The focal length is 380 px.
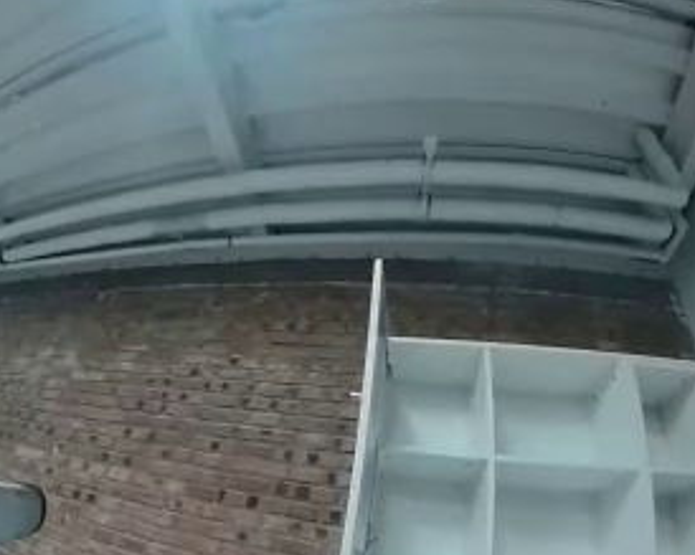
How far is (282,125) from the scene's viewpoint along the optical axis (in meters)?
1.690

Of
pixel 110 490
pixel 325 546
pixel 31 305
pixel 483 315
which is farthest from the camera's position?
pixel 31 305

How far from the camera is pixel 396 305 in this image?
1528mm

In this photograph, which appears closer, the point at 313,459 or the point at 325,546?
the point at 325,546

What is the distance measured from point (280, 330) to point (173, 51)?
1220 millimetres

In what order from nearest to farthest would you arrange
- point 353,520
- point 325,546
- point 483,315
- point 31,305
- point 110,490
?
point 353,520 < point 325,546 < point 110,490 < point 483,315 < point 31,305

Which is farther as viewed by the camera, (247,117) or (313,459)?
(247,117)

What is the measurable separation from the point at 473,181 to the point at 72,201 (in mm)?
2123

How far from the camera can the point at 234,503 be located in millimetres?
1022

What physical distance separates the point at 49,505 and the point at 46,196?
1.840m

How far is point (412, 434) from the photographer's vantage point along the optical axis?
1086 millimetres

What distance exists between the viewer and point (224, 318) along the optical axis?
61.29 inches

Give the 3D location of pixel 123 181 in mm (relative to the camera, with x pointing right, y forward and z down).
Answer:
(-1165, 1890, -579)

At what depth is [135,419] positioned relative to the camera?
4.077 feet

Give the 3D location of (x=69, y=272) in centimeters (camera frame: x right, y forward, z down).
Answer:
(-160.6, 192.8, -11.7)

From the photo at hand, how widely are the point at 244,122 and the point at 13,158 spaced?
1.430 m

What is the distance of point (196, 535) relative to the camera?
37.11 inches

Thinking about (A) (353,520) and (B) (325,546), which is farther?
(B) (325,546)

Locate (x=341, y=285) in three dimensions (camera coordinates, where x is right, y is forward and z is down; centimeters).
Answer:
(-2.5, 162.8, 3.0)

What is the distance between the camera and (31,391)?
1.366 metres

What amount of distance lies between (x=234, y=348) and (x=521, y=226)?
1.214 m

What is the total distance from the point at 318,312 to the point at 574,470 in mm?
1036

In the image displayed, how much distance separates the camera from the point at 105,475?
3.557ft
